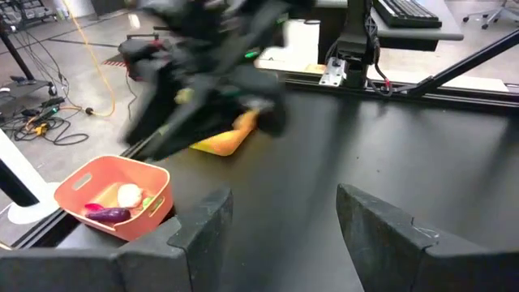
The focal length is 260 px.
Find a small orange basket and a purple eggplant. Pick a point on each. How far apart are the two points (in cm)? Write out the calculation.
Small orange basket: pixel (122, 199), depth: about 40.1 cm
Purple eggplant: pixel (105, 213), depth: about 36.2 cm
Offset across the image: about 1.3 cm
Depth offset = 40.1 - 36.2 = 3.9 cm
Total distance = sqrt(offset across the image^2 + depth offset^2) = sqrt(1.3^2 + 3.9^2) = 4.1 cm
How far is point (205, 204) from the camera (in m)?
0.084
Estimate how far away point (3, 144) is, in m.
1.282
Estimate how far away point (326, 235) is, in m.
0.359
